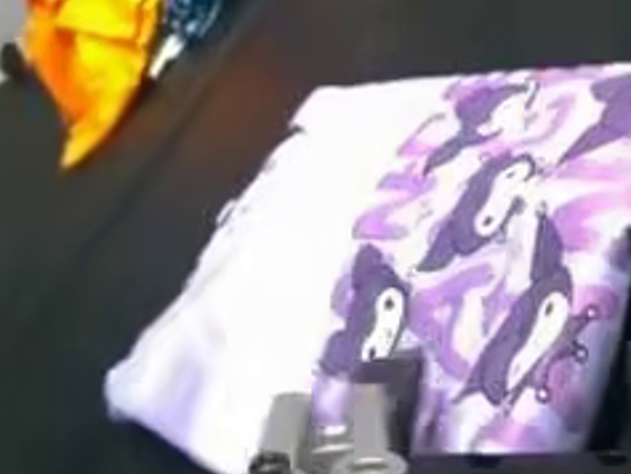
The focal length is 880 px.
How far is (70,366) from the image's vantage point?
579 millimetres

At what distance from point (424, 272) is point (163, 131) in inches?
20.62

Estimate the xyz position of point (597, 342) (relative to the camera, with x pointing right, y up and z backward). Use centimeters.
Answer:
(6.9, -2.6, -20.9)

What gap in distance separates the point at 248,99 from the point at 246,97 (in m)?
0.010

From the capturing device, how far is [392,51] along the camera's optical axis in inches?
20.27

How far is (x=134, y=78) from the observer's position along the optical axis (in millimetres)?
878

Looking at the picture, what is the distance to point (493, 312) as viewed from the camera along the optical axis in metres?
0.231

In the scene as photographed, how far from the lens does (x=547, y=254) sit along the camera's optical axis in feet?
0.750

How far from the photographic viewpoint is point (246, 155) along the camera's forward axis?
58.5cm

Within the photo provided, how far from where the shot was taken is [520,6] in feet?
1.413

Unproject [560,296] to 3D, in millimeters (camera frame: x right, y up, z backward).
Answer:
(62, -15, -218)

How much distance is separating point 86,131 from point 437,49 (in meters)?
0.515

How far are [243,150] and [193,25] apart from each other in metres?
0.322

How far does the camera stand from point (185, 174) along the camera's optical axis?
0.651 meters

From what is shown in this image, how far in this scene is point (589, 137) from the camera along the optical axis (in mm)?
249

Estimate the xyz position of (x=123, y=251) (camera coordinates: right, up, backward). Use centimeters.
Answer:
(-12.8, -0.9, -64.3)
